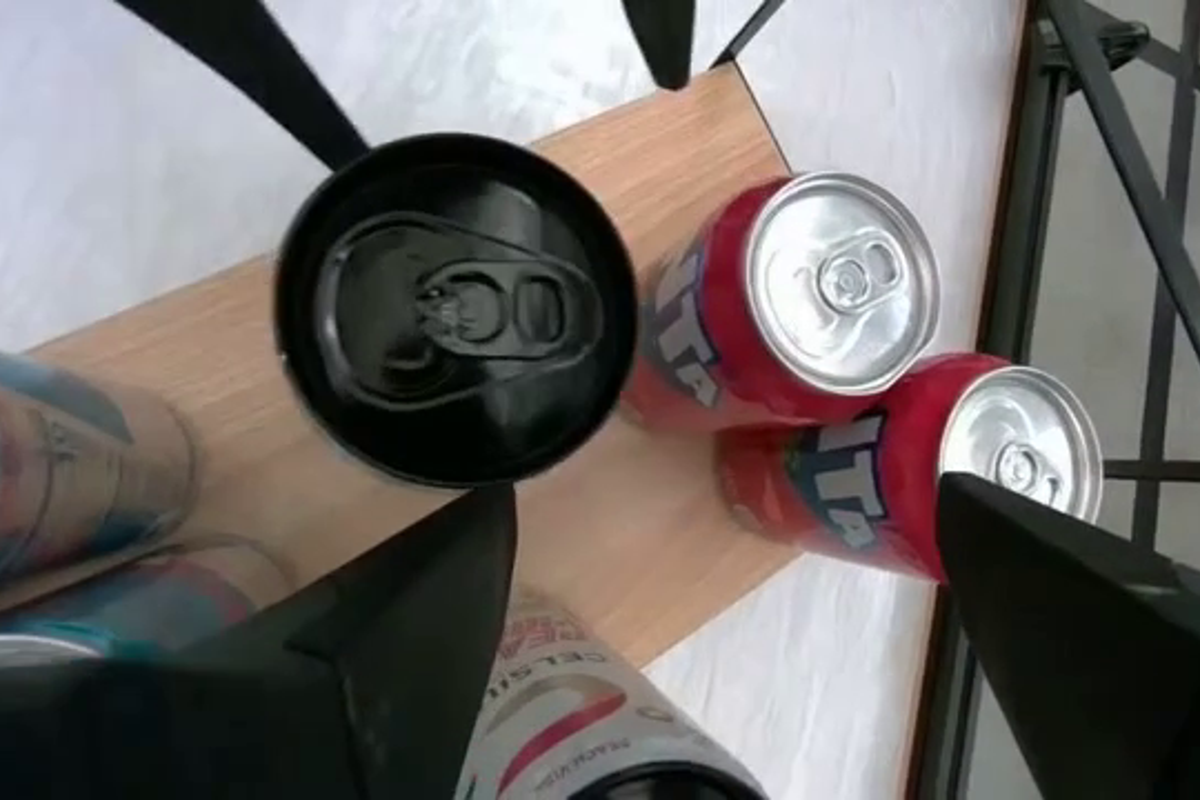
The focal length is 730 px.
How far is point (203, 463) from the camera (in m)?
0.230
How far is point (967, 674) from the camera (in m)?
0.353
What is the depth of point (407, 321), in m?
0.111
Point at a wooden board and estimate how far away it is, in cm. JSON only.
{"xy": [638, 552], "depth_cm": 27.3}
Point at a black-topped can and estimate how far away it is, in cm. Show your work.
Pixel: (456, 285)
Edges: (276, 310), (634, 310)
Span in the image = 634 − 276 = 358 px
Actual span ≈ 5.4 cm
Depth = focal length × actual span ÷ span in the image = 730 × 5.4 ÷ 358 = 11.0 cm
